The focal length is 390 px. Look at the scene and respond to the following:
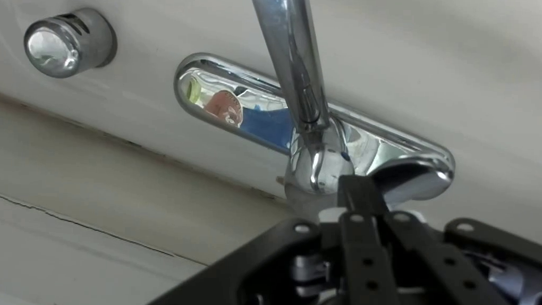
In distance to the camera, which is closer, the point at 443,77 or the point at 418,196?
the point at 443,77

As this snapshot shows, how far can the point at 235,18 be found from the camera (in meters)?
0.31

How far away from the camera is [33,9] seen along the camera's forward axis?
0.32 metres

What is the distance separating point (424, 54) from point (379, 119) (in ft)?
0.21

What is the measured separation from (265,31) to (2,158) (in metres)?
0.26

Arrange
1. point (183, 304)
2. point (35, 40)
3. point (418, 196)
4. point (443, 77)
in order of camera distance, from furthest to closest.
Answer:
point (418, 196) > point (443, 77) > point (35, 40) > point (183, 304)

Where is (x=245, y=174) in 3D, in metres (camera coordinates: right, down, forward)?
(-0.024, 0.021, 0.372)

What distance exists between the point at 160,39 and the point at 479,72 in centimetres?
26.0

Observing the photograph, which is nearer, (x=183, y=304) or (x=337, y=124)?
(x=183, y=304)

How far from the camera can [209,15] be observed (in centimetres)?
31.1

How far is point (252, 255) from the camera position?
0.351ft

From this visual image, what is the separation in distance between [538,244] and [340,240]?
0.06 metres

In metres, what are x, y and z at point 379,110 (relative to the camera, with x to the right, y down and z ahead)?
(0.094, -0.037, 0.335)

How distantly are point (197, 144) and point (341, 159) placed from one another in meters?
0.16

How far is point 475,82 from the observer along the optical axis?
12.35 inches

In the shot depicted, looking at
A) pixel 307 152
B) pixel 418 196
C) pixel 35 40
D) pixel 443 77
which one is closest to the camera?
pixel 307 152

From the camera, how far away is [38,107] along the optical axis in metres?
0.37

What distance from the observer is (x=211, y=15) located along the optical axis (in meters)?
0.31

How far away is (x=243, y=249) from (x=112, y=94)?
284mm

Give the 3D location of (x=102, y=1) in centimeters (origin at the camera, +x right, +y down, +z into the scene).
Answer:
(-13.3, -11.9, 31.5)

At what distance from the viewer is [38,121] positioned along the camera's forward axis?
14.40 inches

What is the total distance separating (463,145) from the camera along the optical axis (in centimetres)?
34.0
